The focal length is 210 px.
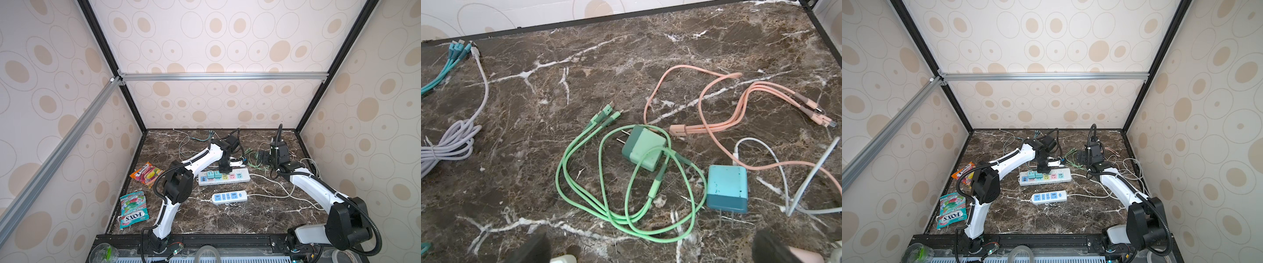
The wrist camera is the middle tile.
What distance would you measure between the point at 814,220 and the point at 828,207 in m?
0.02

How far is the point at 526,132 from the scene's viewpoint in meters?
0.32

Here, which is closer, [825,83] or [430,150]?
[825,83]

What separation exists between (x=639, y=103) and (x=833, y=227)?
0.27m

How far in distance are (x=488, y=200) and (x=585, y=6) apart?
1.145ft

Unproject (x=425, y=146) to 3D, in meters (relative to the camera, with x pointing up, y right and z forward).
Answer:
(-0.019, -0.299, 0.337)

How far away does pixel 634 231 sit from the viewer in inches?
9.65

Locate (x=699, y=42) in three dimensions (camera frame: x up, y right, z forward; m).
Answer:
(0.142, 0.118, 0.341)

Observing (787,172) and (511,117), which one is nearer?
(787,172)

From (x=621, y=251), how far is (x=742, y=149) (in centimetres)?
19.0

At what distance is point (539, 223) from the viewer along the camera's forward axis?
26.7cm

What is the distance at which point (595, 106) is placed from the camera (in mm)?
321

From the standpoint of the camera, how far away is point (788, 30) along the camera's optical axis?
0.33 metres

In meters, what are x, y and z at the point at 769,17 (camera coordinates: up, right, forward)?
(0.190, 0.246, 0.342)

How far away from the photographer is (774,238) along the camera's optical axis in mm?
79

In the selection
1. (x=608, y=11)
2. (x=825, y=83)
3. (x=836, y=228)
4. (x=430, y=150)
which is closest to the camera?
(x=836, y=228)

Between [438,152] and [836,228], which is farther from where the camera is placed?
[438,152]

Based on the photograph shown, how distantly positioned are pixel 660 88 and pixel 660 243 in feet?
0.64

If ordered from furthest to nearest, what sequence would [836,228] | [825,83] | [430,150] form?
1. [430,150]
2. [825,83]
3. [836,228]

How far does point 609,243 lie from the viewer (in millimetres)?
246

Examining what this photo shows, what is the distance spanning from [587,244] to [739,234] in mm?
173

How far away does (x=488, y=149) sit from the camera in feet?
1.04

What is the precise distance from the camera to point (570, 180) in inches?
10.98
